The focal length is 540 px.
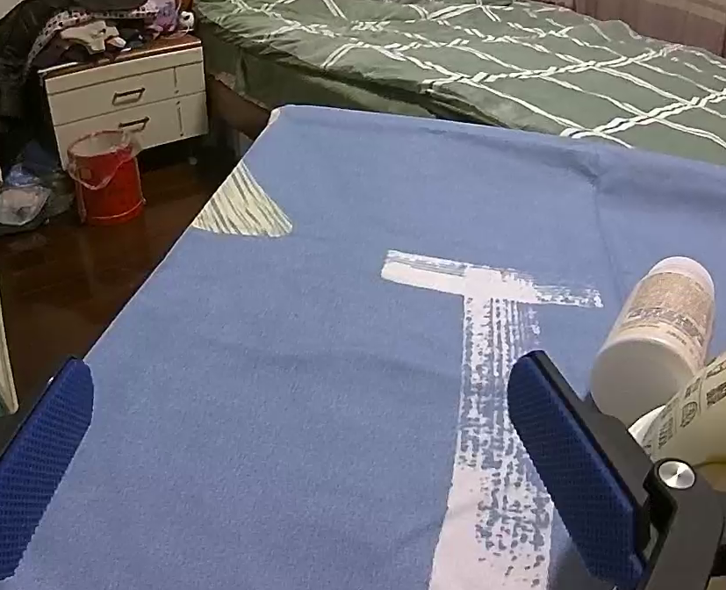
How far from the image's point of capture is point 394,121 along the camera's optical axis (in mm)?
397

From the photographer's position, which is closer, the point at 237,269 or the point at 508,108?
the point at 237,269

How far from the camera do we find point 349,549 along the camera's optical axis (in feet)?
0.548

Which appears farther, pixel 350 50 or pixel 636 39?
pixel 636 39

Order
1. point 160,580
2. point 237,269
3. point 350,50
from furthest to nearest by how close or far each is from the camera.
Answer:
point 350,50 → point 237,269 → point 160,580

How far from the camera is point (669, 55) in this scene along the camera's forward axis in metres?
1.681

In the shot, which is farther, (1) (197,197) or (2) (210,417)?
(1) (197,197)

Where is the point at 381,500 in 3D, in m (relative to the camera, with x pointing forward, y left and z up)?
(0.183, -0.008, -0.073)

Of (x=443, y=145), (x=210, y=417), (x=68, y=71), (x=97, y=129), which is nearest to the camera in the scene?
(x=210, y=417)

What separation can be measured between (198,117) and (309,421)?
1.899 meters

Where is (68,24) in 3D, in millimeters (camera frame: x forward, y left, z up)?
(1416, 959, 874)

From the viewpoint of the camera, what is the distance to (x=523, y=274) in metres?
0.290

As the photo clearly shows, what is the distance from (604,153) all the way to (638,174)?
0.105ft

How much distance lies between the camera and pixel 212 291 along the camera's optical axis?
0.264m

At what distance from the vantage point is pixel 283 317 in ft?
0.836

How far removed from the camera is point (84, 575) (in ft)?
0.476

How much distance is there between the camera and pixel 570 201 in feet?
1.139

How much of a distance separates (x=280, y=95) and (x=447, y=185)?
1253mm

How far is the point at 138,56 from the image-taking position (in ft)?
5.239

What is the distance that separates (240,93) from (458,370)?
63.99 inches

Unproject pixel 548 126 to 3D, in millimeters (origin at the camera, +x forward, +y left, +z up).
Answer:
(941, -356, 303)

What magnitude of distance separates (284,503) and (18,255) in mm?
1733

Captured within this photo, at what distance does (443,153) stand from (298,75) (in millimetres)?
1127
